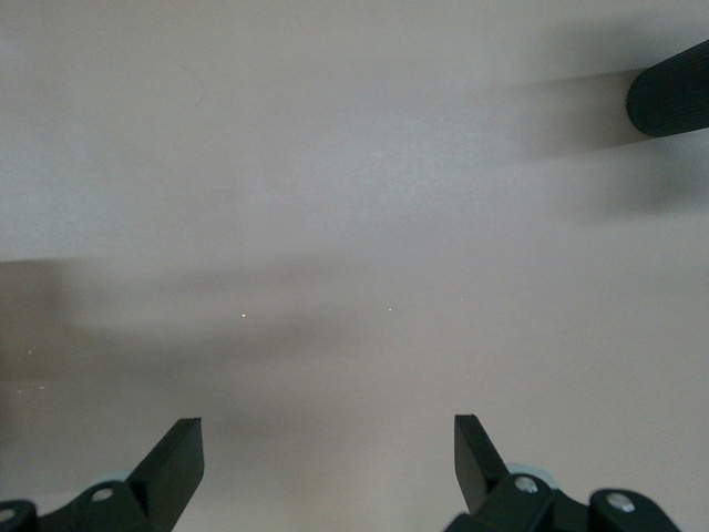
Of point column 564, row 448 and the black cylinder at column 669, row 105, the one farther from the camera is point column 564, row 448.
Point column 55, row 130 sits 57.4 centimeters from the camera.
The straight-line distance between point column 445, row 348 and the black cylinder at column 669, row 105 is 41.1 centimeters.
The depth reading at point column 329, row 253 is 60.1 centimeters.
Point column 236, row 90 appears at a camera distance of 57.1 centimeters.
